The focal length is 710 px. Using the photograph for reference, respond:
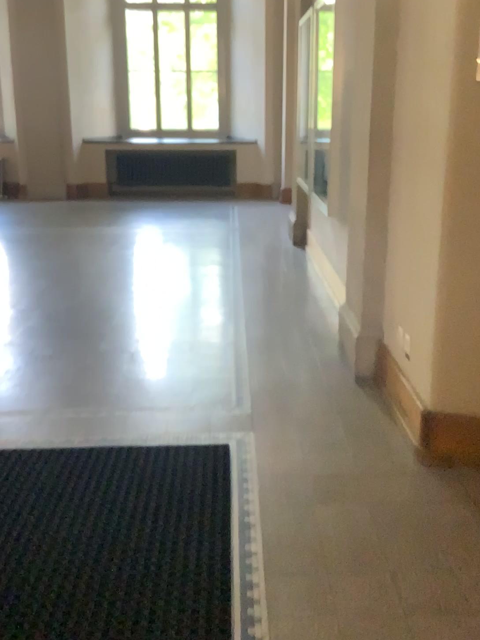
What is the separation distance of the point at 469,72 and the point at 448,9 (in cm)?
26

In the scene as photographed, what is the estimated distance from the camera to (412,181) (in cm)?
306

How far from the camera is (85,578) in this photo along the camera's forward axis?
229 centimetres

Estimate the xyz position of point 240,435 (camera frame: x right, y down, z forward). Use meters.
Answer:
(0.00, 0.52, 3.24)

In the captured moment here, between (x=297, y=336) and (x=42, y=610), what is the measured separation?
103 inches

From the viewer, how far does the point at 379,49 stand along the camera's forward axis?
3.38 m

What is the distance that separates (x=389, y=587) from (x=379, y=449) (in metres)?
0.91

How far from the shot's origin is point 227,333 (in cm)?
454

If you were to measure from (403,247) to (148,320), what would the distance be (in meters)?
2.12

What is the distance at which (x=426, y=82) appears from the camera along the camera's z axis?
2.84 metres

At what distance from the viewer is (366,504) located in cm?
268

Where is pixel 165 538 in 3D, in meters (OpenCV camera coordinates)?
(-0.26, 0.75, 2.49)

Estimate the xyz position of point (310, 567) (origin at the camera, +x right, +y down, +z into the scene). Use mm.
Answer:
(226, 794, 2333)

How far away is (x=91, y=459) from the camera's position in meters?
3.03

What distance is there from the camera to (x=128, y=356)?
13.7 ft

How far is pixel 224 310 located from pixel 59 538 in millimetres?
2653

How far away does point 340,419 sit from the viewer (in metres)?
3.38
